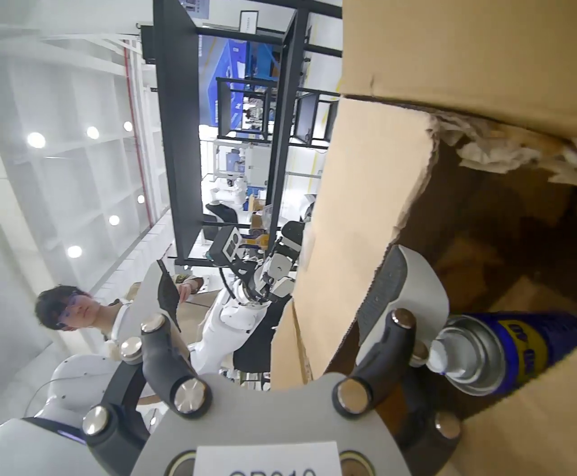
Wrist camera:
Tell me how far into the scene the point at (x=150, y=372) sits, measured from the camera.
64mm

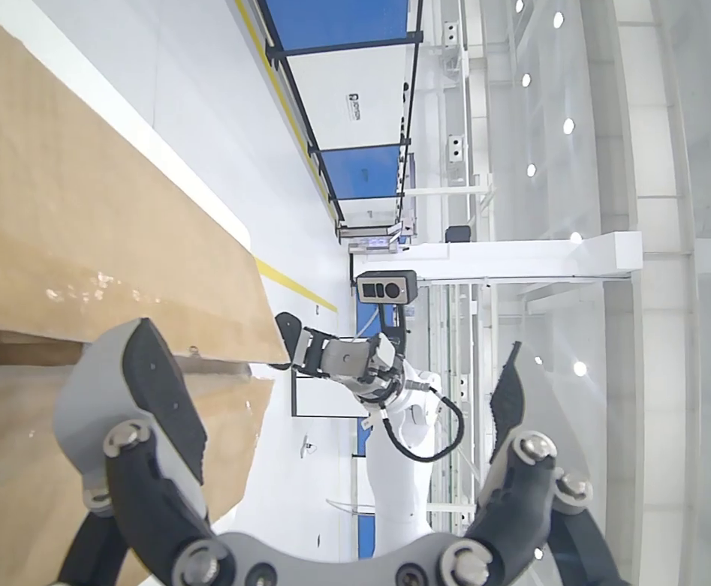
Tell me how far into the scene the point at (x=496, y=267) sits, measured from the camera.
5271mm

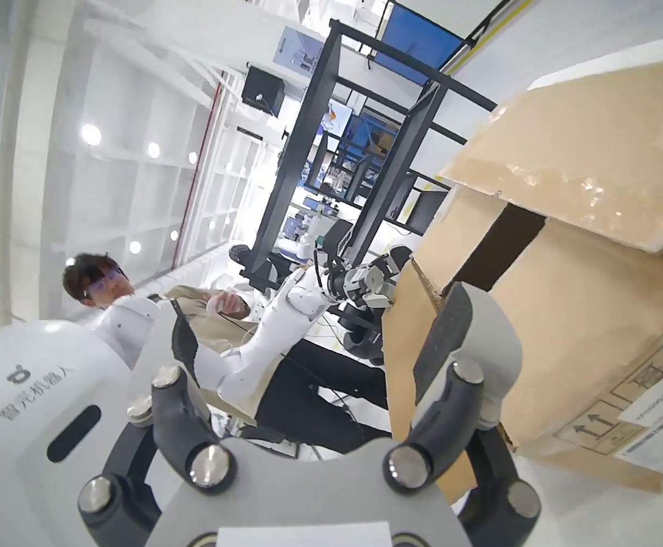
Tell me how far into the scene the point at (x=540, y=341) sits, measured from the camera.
168mm

